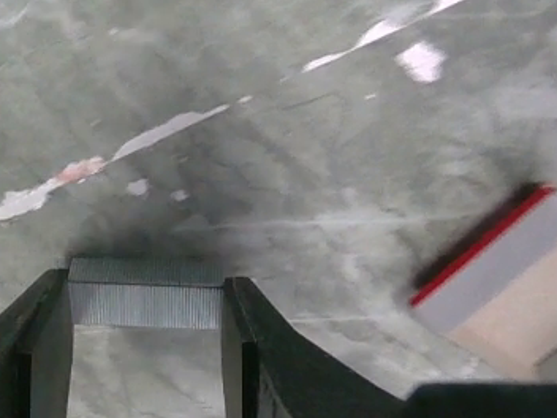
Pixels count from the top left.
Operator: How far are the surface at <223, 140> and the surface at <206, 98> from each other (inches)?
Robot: They're about 0.4 in apart.
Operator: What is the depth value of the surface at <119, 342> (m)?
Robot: Around 0.164 m.
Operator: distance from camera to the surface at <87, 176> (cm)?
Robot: Looks like 13.7 cm.
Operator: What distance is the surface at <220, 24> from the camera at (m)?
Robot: It's roughly 0.123 m from the lens.
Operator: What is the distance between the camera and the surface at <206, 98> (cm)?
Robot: 13.1 cm from the camera.
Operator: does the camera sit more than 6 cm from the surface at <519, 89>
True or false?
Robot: True
